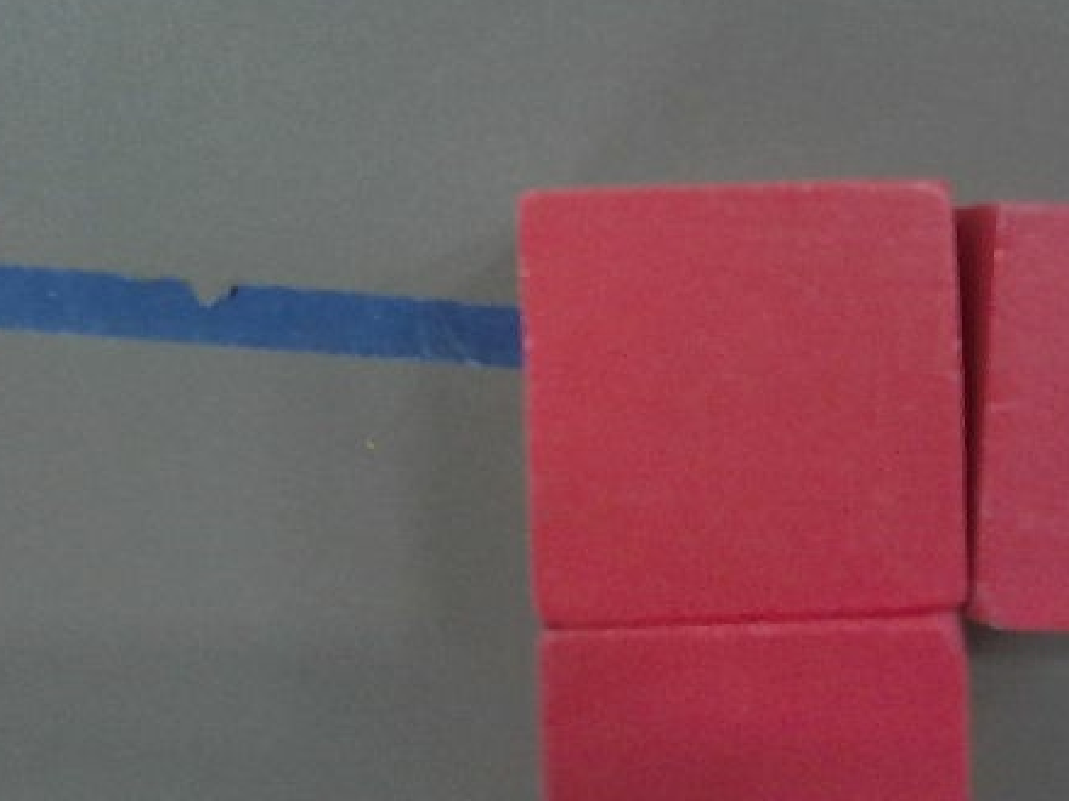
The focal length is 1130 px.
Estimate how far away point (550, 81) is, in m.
0.177
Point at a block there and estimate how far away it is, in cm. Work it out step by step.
Pixel: (751, 741)
Edges: (543, 735), (968, 735)
Apparent span = 968 − 543 = 425 px
Real span ≈ 5.0 cm
Depth = focal length × real span ÷ apparent span = 1130 × 5.0 ÷ 425 = 13.3 cm
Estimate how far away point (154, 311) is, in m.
0.175
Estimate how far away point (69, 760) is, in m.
0.176
